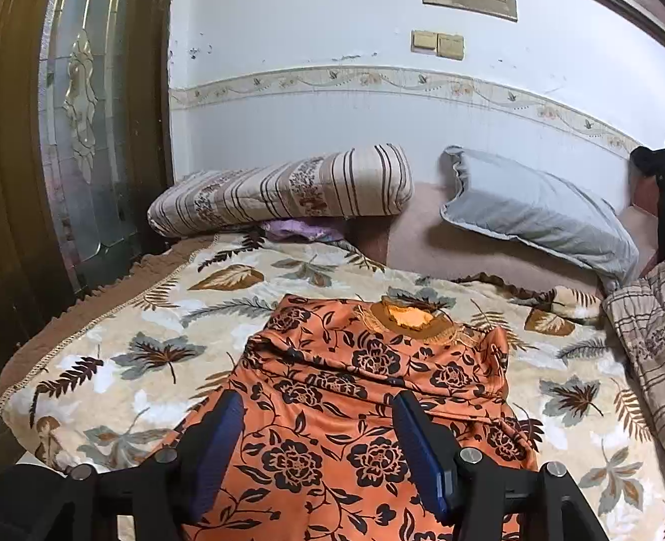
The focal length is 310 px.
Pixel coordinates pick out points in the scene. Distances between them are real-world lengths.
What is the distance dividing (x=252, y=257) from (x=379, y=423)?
0.55 meters

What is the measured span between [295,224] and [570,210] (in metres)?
0.71

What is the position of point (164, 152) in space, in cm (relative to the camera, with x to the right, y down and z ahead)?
(-68.8, -52.2, 110.0)

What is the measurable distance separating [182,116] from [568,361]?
1544 mm

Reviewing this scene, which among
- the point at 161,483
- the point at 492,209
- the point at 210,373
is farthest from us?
the point at 492,209

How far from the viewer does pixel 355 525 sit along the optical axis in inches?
9.04

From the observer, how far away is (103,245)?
2.986 ft

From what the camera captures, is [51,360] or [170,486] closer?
[170,486]

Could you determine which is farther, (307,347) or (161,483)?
(307,347)

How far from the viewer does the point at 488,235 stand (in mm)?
662

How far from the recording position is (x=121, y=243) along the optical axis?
39.20 inches

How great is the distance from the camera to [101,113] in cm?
76.5

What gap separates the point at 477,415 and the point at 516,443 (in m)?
0.07

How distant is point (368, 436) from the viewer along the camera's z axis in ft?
1.08

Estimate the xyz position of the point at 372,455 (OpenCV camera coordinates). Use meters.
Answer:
(0.050, 0.213, 0.311)

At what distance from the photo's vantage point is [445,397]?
1.297 ft

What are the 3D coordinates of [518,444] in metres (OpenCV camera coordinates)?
(0.260, 0.224, 0.315)

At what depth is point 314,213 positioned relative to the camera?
0.75 metres

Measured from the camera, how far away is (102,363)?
1.286 feet

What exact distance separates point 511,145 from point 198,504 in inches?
43.82

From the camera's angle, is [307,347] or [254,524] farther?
[307,347]

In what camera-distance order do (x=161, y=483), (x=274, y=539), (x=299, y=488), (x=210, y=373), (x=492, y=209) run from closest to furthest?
(x=161, y=483) → (x=274, y=539) → (x=299, y=488) → (x=210, y=373) → (x=492, y=209)

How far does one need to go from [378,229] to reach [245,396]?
0.56 metres
